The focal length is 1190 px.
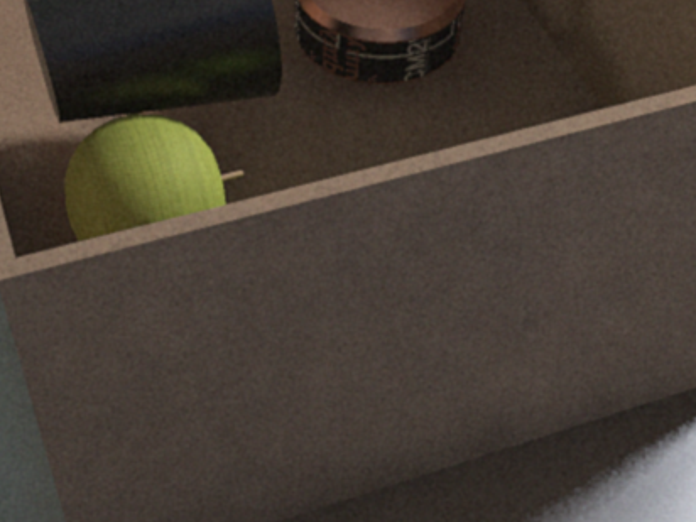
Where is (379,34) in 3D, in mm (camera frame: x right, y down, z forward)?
(15, -107, 563)

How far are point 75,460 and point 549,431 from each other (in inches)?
7.59

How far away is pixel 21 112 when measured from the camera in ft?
1.859

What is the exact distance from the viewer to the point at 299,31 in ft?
1.945

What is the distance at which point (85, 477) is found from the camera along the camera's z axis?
36.8cm

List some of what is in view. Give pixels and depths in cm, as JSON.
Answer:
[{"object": "cup", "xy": [159, 27], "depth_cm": 45.7}]

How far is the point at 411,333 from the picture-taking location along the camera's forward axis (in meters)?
0.376

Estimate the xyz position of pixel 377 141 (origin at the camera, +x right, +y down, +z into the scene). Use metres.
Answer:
(0.014, -0.057, 0.564)

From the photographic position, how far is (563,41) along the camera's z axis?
1.986 ft

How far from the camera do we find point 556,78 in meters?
0.597

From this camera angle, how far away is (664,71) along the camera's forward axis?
52.7cm

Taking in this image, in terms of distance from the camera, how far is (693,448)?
46.6 centimetres
